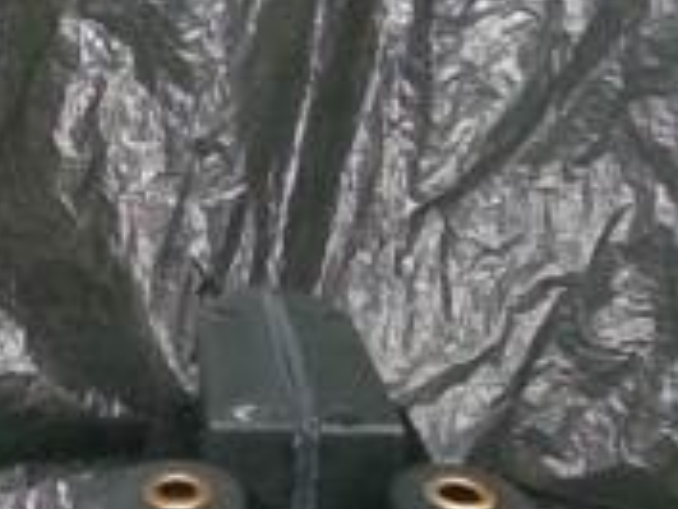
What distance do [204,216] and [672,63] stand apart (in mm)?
101

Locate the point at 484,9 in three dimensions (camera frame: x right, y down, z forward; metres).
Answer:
(0.029, -0.050, 0.181)

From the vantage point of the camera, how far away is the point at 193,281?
0.464 feet

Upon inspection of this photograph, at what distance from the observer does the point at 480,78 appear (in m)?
0.174

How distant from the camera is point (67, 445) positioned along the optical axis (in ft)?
0.388

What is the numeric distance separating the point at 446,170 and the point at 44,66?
0.266ft

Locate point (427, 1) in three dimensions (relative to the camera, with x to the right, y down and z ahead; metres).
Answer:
(0.017, -0.052, 0.180)

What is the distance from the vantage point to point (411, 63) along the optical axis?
17.3cm

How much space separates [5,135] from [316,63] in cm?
6.3

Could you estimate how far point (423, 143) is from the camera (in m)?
0.166

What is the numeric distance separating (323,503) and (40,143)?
0.336 ft

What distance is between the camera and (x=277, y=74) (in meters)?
0.167

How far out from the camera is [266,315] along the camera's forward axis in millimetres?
105

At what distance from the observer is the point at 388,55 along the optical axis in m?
0.173

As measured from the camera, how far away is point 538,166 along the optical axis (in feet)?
0.547

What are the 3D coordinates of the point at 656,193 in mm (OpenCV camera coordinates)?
(57, -11, 167)
